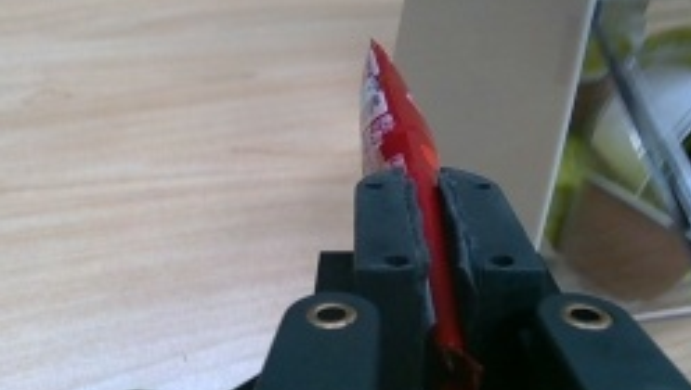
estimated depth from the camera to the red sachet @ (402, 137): 127 millimetres.
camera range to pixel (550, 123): 188 millimetres.
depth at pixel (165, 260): 238 millimetres.
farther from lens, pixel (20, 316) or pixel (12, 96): Pixel (12, 96).
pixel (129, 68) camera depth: 317 millimetres.
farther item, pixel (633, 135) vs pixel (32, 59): Pixel (32, 59).
